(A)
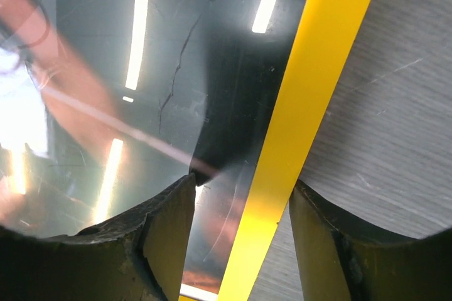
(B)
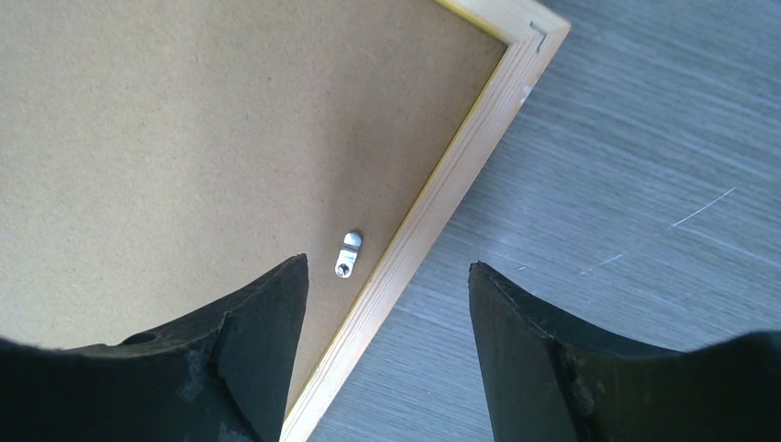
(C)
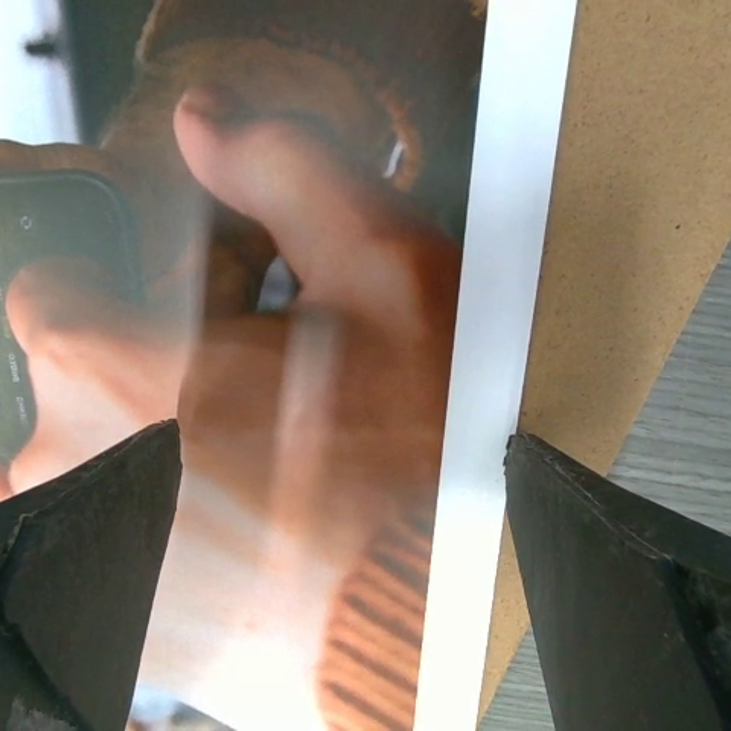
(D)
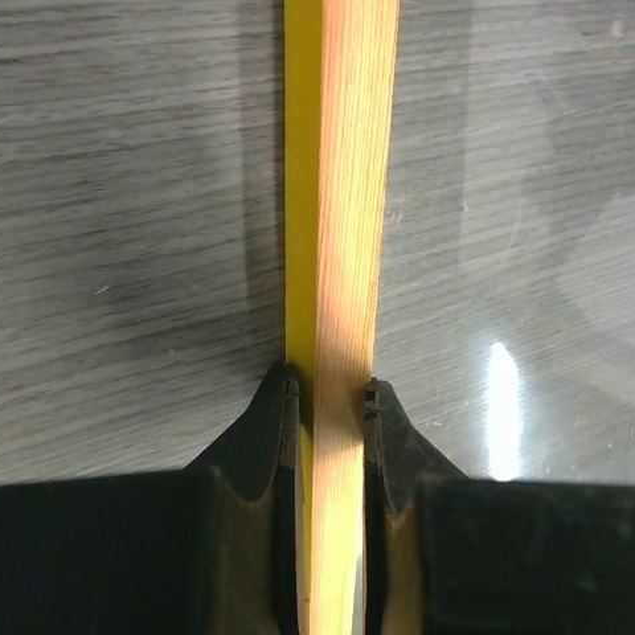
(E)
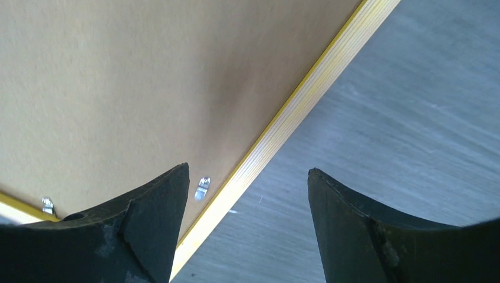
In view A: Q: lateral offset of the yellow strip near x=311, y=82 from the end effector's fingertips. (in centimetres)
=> 2.8 right
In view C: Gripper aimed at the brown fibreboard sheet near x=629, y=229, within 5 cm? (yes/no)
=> No.
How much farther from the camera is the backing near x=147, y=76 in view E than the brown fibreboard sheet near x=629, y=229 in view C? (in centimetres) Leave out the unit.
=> 3.8
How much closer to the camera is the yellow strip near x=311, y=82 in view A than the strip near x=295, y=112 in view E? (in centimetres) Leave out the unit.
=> 7.8
